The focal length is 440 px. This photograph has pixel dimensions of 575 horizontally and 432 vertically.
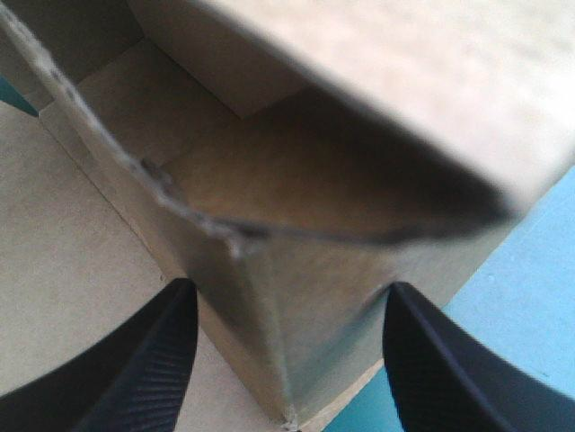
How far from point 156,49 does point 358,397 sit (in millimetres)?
255

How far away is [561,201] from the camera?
0.248 metres

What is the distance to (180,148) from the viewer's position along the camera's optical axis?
0.912ft

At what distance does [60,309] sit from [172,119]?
0.129 m

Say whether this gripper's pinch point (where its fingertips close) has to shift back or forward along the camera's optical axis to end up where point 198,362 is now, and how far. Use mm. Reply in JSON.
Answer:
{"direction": "forward", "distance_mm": 102}

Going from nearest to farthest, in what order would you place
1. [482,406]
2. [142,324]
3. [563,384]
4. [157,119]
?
1. [482,406]
2. [142,324]
3. [563,384]
4. [157,119]

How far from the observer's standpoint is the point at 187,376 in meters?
0.112

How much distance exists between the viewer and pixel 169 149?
0.913 ft

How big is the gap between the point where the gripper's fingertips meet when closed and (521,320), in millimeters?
153

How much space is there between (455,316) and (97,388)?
194 mm

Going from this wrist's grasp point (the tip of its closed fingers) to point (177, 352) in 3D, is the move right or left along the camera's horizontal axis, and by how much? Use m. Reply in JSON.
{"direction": "left", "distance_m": 0.026}

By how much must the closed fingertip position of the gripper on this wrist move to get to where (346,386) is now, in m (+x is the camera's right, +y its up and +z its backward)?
(0.027, -0.058, -0.087)

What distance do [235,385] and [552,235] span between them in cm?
18.2

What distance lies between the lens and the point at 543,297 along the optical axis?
224 mm

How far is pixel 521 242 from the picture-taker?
23.8 cm

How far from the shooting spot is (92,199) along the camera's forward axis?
0.274 m

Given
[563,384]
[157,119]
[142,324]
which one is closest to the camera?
[142,324]

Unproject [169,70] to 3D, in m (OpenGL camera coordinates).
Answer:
(-0.080, 0.085, -0.306)

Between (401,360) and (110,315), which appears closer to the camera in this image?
(401,360)

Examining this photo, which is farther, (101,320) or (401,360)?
(101,320)

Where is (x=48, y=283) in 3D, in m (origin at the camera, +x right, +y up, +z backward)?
(-0.133, -0.049, -0.251)

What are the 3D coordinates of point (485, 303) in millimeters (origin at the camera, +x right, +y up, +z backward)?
(100, -55, -225)

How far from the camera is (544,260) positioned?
23.3 cm

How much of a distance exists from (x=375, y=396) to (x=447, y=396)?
0.468ft

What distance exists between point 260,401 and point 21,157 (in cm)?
22.2

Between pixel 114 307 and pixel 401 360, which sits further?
pixel 114 307

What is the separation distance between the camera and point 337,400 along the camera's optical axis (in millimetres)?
206
